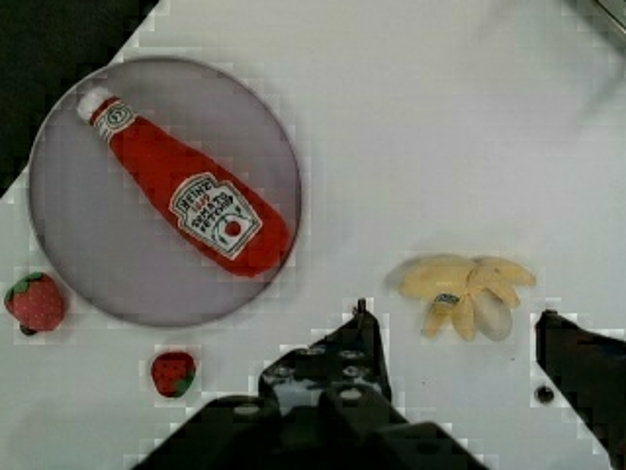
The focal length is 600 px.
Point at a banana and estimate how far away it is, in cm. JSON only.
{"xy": [466, 294], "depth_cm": 56.6}
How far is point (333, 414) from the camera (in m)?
0.10
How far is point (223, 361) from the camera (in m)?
0.57
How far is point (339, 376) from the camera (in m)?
0.12
